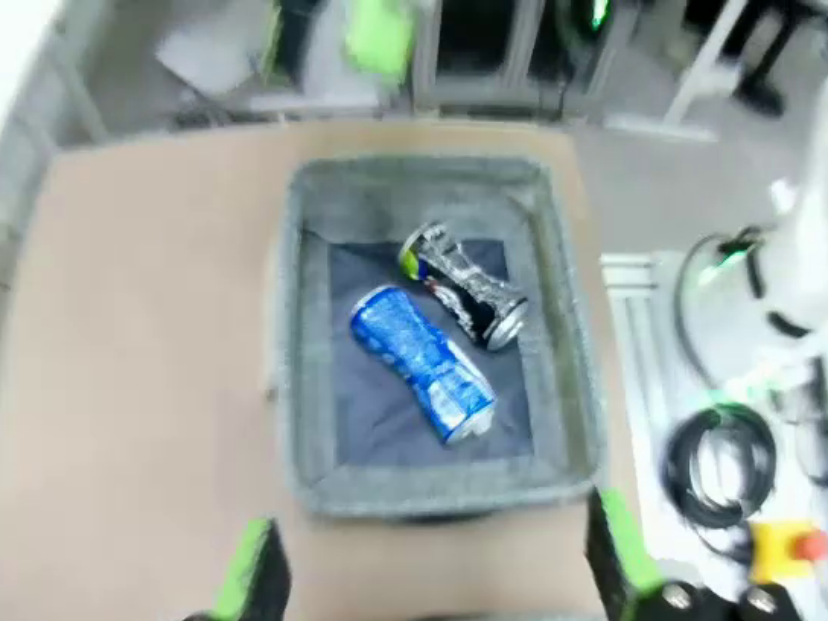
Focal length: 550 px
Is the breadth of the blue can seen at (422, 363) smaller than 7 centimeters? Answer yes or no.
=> Yes
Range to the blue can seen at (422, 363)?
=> 41.6 centimeters
